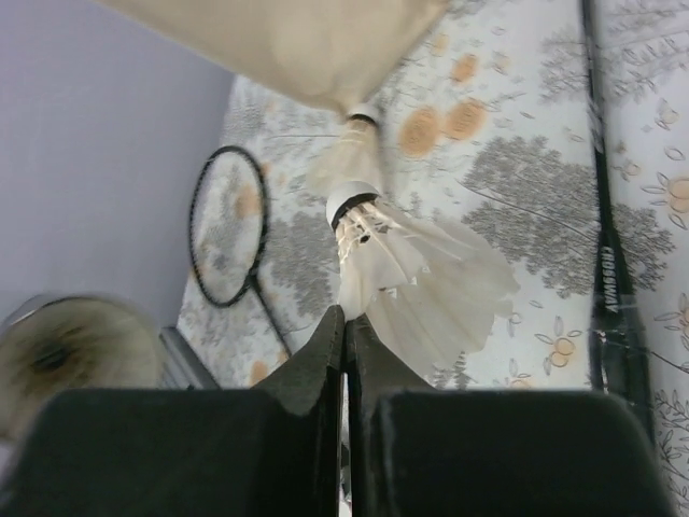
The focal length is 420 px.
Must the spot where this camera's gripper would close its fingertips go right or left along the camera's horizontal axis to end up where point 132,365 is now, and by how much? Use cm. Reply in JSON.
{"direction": "left", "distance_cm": 10.0}

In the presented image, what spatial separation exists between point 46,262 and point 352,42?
20.24 inches

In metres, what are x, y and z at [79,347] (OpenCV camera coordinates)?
(-0.125, 0.039, 0.193)

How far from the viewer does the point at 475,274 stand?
0.508ft

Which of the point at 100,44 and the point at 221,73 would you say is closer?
the point at 100,44

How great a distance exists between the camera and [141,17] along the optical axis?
272 millimetres

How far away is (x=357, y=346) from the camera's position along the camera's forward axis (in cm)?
10.3

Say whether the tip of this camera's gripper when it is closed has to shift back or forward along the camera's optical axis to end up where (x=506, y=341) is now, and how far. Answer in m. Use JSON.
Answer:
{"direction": "forward", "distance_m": 0.105}

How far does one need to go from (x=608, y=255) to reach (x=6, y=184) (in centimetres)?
64.5

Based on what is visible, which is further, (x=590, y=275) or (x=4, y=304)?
(x=4, y=304)

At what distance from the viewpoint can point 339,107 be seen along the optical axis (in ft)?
1.26

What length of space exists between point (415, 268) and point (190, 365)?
0.53 meters

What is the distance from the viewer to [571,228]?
23.4 centimetres

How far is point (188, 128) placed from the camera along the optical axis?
627 millimetres

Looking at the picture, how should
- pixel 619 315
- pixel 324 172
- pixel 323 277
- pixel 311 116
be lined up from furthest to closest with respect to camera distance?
pixel 311 116 → pixel 323 277 → pixel 324 172 → pixel 619 315

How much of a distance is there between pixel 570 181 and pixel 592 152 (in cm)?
1.9

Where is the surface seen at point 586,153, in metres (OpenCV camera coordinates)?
(0.132, -0.061, 0.231)

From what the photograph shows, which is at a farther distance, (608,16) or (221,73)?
(221,73)

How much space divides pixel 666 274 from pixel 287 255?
327mm

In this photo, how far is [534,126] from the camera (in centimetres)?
25.6

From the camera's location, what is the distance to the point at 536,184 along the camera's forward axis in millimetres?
251

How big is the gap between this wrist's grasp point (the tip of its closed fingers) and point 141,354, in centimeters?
11.0

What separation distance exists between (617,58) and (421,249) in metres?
0.18

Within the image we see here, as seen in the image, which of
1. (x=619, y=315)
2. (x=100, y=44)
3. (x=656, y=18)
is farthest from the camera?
(x=100, y=44)

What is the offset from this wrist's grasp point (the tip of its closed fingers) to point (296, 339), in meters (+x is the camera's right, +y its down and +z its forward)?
(-0.049, 0.056, 0.266)

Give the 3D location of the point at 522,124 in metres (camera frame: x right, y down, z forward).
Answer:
(0.109, -0.087, 0.262)

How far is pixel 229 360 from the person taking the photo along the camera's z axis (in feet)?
1.69
